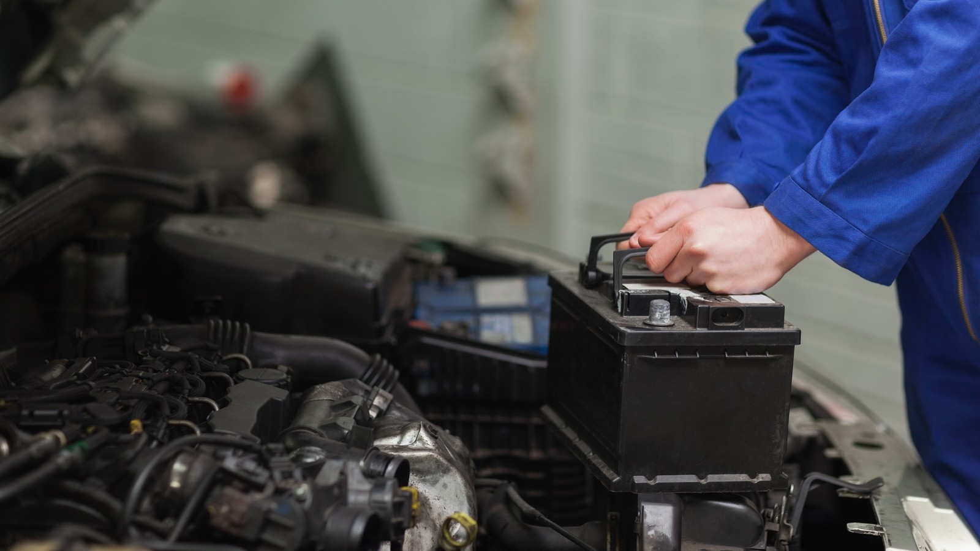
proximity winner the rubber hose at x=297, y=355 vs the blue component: The rubber hose.
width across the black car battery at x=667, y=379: 0.19 m.
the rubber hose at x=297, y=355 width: 0.05 m.
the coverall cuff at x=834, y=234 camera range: 1.14 m.
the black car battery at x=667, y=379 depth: 1.11 m.
